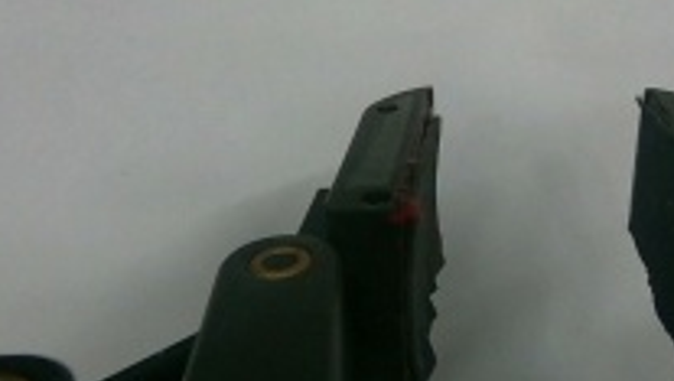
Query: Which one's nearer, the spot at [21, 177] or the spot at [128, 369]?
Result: The spot at [128, 369].
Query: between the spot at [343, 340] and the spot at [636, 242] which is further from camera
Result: The spot at [636, 242].
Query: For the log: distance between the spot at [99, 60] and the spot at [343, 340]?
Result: ~4.8 inches.
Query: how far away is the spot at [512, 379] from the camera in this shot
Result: ~5.1 inches.
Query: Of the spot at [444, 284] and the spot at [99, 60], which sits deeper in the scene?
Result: The spot at [99, 60].
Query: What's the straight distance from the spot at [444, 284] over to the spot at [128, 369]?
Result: ~3.0 inches.
